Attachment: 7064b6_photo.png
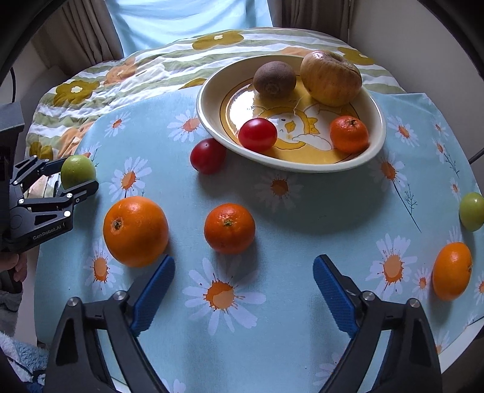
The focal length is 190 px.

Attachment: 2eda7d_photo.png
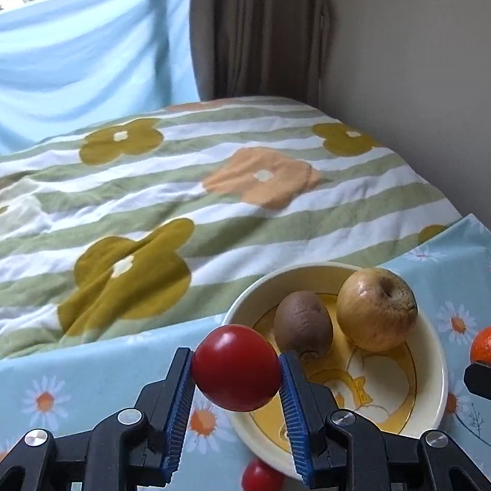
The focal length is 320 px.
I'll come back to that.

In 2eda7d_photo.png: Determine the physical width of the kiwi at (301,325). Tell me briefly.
Maybe 0.049 m.
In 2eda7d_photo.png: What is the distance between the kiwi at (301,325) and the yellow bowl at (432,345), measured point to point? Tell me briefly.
Estimated: 0.128 m.
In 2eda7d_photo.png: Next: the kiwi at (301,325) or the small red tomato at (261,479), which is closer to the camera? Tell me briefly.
The small red tomato is nearer the lens.
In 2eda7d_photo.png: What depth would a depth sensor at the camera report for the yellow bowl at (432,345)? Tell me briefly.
It's 0.245 m away.
